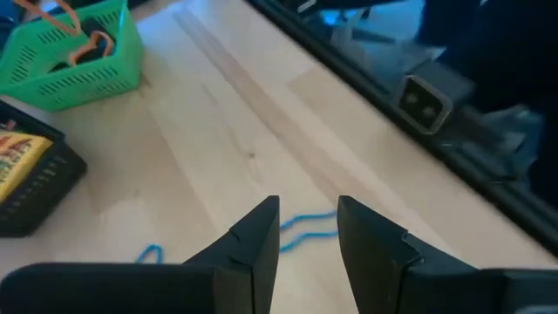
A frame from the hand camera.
1. how far do I still have to push forward to be even with the black basket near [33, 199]
Tell me briefly.
Still 0.133 metres.
2. Tell me which way, left or right, the TCP should go for the black basket. Tell me briefly.
Left, judging by the image.
